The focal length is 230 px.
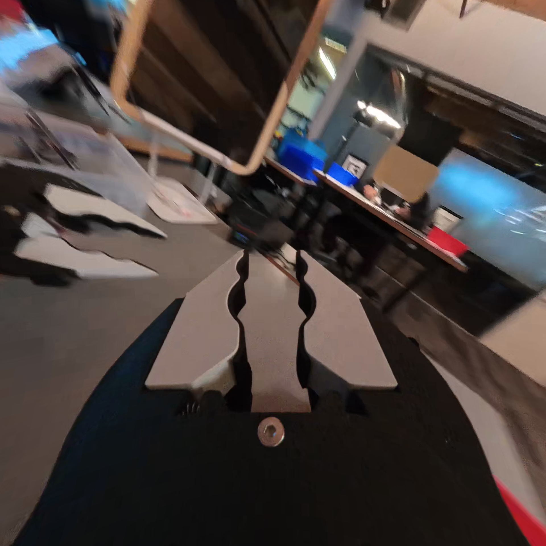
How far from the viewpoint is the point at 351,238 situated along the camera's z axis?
2.093m

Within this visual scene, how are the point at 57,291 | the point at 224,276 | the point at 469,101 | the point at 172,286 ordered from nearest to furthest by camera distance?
the point at 224,276
the point at 57,291
the point at 172,286
the point at 469,101

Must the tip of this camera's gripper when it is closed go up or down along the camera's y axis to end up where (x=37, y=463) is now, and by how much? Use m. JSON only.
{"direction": "down", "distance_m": 0.162}

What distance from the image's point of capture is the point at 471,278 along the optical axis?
10.593 feet

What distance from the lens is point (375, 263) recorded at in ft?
7.087

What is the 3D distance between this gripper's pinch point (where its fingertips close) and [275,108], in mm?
533

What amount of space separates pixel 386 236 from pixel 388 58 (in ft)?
10.489

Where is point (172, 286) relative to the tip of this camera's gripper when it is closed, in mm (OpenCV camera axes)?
(-169, 37, 233)

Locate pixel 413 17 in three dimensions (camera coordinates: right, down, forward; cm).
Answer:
(173.8, -315.2, 282.6)

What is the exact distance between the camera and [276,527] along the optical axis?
0.038 meters

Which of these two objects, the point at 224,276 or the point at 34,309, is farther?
the point at 34,309

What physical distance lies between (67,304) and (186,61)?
0.532m

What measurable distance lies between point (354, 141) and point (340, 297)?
4153 mm

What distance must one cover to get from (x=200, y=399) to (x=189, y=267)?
1.340 ft

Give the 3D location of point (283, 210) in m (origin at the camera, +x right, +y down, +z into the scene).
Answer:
(0.106, -0.655, 2.416)

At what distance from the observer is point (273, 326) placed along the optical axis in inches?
16.93

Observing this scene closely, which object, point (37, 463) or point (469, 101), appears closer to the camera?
point (37, 463)

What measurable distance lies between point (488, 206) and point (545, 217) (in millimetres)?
544

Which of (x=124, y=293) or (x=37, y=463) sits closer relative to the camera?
(x=37, y=463)

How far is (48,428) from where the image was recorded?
195 mm

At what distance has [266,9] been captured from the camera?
479 mm

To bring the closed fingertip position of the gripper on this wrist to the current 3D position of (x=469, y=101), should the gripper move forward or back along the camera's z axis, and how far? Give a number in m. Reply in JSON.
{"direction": "forward", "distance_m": 2.719}

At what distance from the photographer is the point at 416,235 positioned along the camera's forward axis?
1511 mm

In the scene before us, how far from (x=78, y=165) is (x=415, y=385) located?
65.9cm

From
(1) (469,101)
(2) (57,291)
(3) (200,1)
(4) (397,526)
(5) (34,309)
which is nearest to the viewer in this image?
(4) (397,526)

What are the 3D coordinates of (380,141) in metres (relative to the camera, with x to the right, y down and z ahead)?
(1.599, -1.948, 3.393)

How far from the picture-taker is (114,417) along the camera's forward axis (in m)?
0.056
